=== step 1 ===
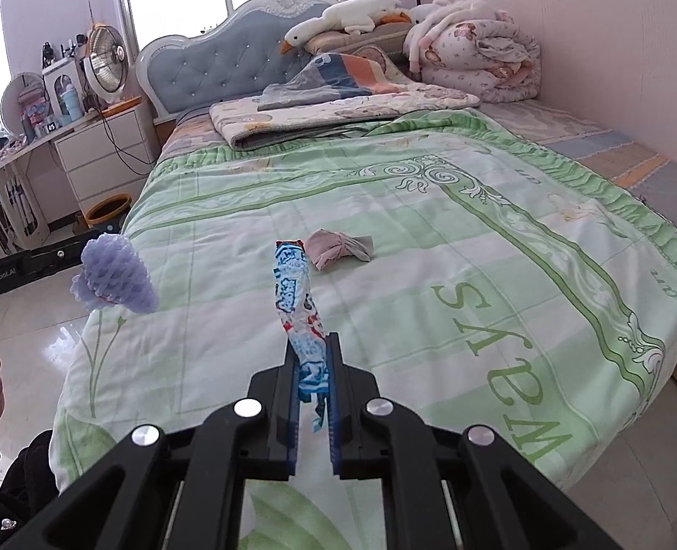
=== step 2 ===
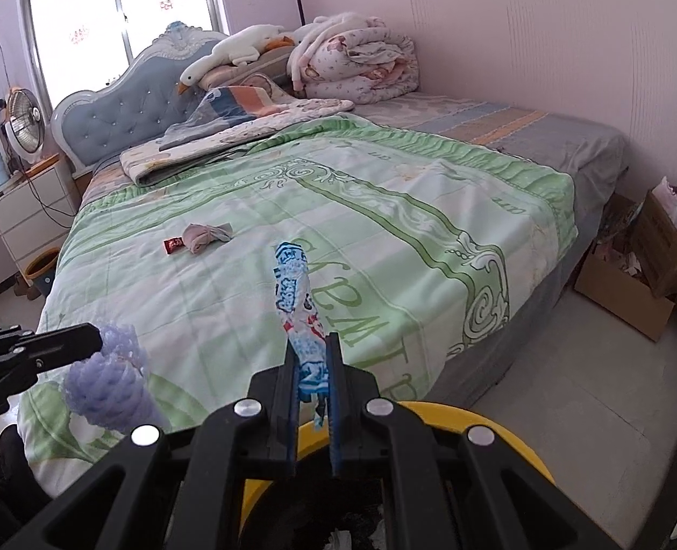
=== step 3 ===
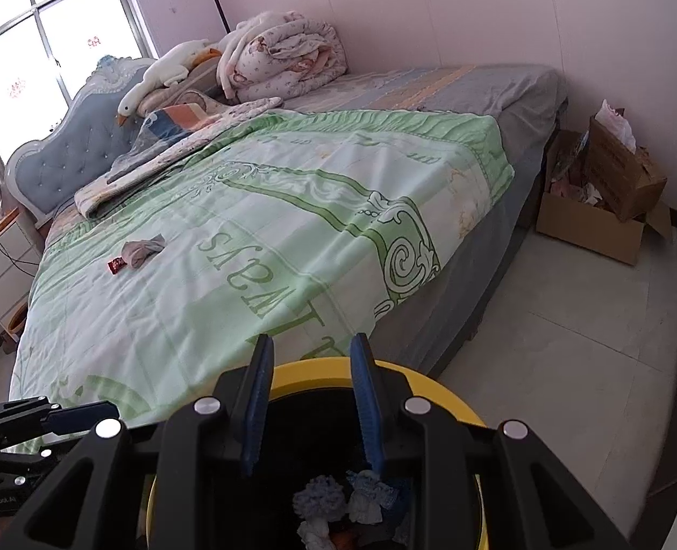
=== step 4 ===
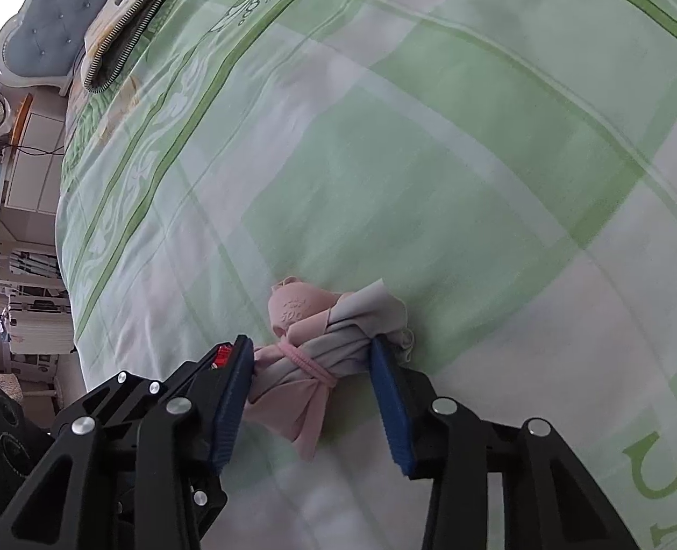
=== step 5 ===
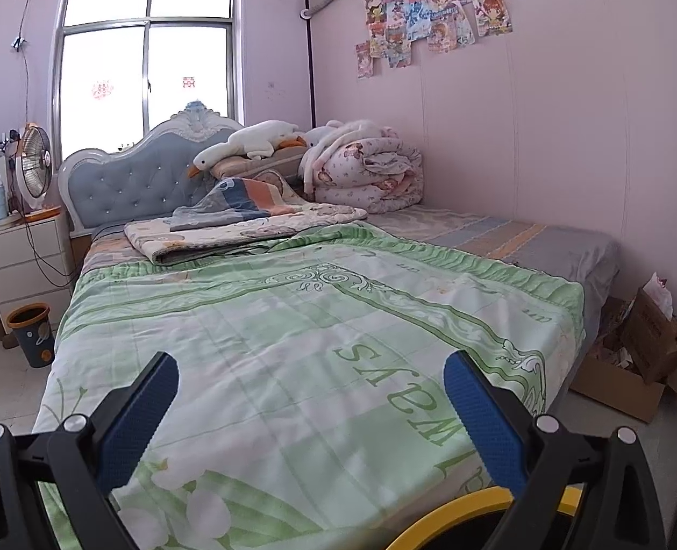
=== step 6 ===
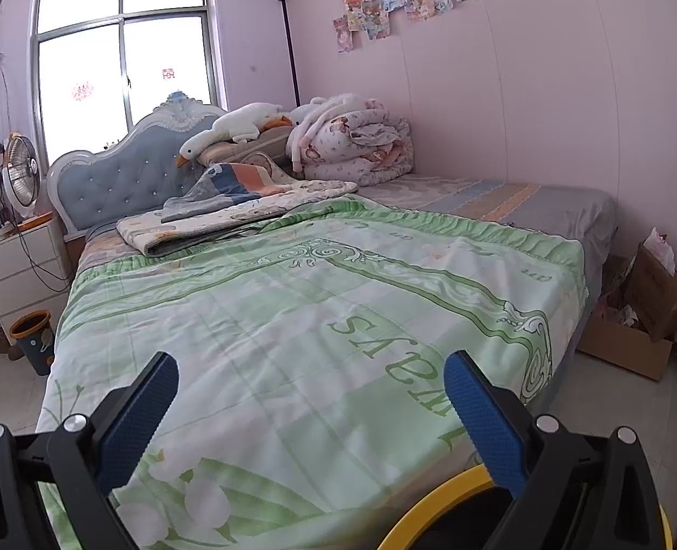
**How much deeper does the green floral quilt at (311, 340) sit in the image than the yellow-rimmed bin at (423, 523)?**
Around 23.7 centimeters deeper.

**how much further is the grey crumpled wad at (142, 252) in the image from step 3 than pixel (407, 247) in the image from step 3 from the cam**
Looks like 7.3 centimeters.

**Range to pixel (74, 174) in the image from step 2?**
Maybe 158.6 centimeters.

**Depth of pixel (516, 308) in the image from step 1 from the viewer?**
It's 32.3 centimeters away.

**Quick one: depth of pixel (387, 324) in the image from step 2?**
Depth: 34.3 centimeters.

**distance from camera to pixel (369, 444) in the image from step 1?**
Close to 7.3 centimeters.

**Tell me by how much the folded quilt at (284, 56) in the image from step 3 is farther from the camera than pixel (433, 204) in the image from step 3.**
It's 88.0 centimeters deeper.

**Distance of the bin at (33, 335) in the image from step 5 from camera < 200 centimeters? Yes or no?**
Yes.

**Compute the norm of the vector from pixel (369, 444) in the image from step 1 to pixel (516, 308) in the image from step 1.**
Best guess: 31.2 centimeters.

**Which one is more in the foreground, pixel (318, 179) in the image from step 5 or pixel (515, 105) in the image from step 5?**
That's pixel (515, 105) in the image from step 5.

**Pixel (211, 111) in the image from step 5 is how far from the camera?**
Looks like 205.7 centimeters.

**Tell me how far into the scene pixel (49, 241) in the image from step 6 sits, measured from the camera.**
That's 133.7 centimeters.

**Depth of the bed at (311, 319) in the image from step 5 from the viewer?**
It's about 57.6 centimeters away.

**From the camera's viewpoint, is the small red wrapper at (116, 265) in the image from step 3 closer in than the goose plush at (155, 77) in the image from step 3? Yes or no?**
Yes.

